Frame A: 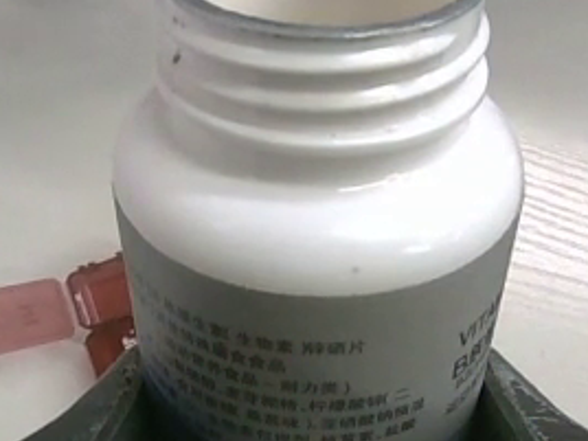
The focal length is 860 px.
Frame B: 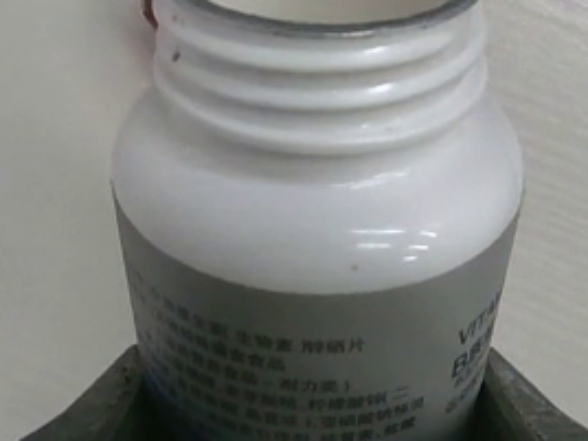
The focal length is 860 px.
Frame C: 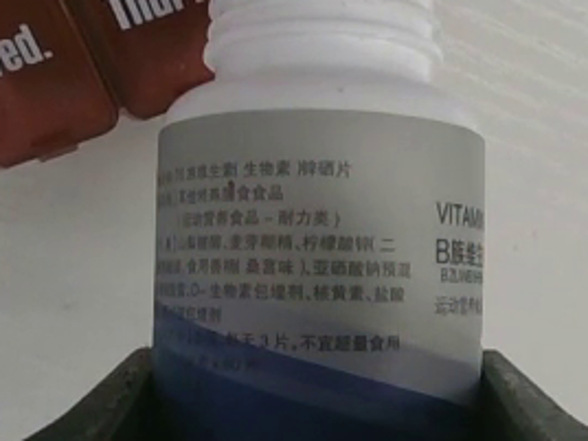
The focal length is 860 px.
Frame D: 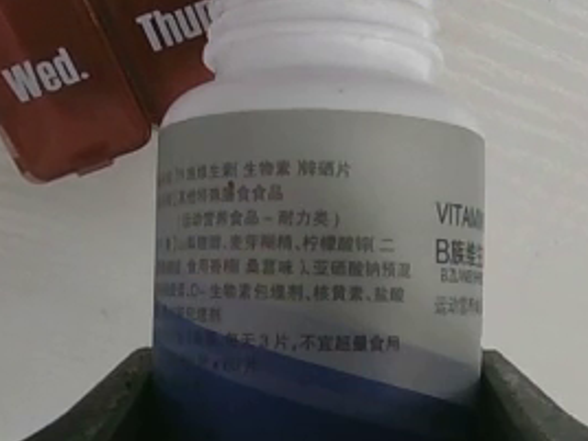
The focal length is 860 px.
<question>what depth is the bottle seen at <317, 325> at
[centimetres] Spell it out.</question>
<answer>Eleven centimetres.</answer>
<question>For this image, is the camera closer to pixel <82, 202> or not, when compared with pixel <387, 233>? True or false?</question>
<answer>False.</answer>
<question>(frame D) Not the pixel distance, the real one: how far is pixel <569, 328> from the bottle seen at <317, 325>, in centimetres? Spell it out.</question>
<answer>Thirteen centimetres.</answer>
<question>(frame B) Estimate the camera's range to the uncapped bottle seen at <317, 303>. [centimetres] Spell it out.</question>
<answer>Nine centimetres.</answer>
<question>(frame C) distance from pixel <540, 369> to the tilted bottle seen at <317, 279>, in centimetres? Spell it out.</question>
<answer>Thirteen centimetres.</answer>
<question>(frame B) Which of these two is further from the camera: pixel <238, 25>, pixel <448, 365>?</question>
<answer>Pixel <448, 365>.</answer>
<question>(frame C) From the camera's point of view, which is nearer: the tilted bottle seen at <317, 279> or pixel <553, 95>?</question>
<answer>The tilted bottle seen at <317, 279>.</answer>
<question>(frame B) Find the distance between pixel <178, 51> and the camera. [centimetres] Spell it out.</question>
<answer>Nine centimetres.</answer>
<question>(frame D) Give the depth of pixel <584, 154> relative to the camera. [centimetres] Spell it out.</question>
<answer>Twenty centimetres.</answer>
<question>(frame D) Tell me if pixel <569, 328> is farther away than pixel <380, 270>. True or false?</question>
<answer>True.</answer>
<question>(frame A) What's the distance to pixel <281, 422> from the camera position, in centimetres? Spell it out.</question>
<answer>Eleven centimetres.</answer>
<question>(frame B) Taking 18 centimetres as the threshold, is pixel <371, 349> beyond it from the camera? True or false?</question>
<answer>False.</answer>
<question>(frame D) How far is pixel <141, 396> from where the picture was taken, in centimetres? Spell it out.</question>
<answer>Twelve centimetres.</answer>
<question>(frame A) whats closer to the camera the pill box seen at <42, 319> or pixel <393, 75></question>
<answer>Pixel <393, 75>.</answer>
